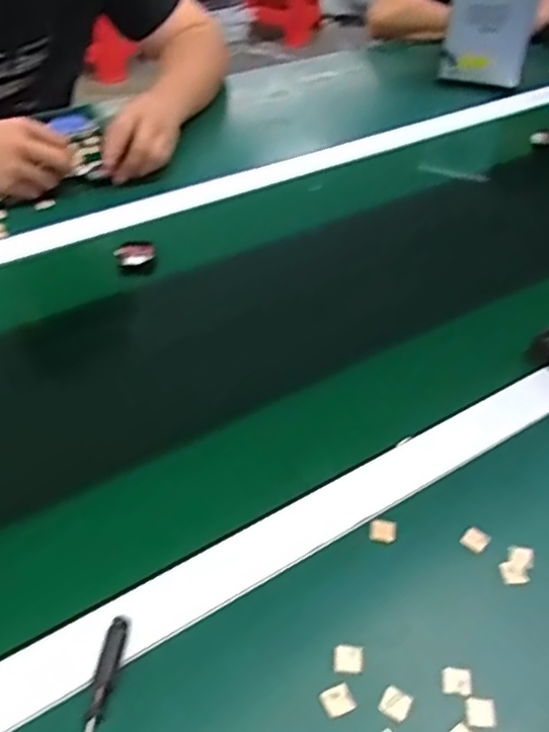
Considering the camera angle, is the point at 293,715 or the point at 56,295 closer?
the point at 293,715

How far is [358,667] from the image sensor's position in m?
0.43

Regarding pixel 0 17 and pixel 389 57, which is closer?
pixel 0 17

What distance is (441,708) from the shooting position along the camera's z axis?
411 millimetres

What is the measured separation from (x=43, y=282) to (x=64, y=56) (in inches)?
19.88

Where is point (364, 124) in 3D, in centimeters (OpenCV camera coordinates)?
(17.1, -46.0, 134.3)

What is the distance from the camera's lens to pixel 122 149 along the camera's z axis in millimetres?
819

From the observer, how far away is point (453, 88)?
119.4 cm

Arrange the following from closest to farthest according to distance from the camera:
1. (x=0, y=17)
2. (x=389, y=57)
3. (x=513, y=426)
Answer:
(x=513, y=426) < (x=0, y=17) < (x=389, y=57)

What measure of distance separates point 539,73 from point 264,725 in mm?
1236

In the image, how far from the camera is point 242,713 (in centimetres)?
40.6

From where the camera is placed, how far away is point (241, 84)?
111.2 centimetres

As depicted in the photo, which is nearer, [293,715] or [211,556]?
[293,715]

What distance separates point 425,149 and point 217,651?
1.03 m

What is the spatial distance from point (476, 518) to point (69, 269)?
462 millimetres

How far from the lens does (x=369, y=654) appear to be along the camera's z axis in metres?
0.44

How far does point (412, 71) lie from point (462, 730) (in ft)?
3.57

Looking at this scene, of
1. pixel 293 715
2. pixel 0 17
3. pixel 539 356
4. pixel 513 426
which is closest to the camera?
pixel 293 715

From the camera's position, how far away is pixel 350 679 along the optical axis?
1.381 ft

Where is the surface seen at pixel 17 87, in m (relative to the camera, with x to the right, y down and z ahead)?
(-0.368, -0.399, 1.014)

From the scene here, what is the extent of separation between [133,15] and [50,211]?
1.313ft

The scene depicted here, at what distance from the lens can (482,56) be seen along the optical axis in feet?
3.54

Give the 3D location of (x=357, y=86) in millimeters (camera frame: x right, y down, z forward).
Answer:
(152, -515, 1304)
